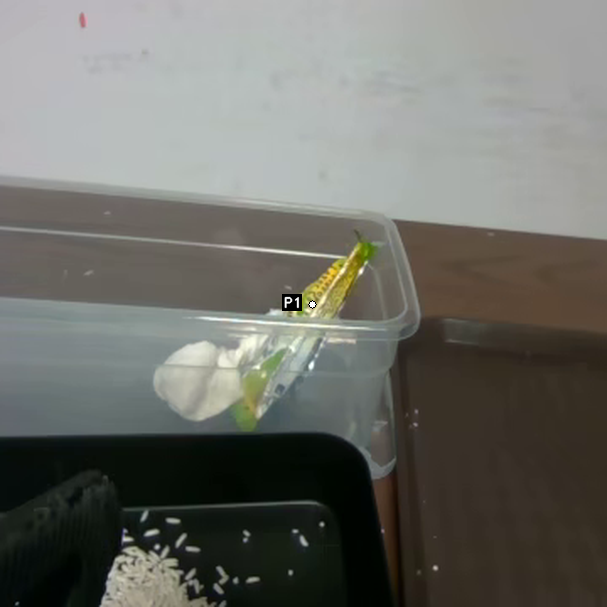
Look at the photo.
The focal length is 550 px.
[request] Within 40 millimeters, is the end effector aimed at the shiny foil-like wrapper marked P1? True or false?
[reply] False
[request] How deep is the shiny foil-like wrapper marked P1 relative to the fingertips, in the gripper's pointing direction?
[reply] About 227 millimeters
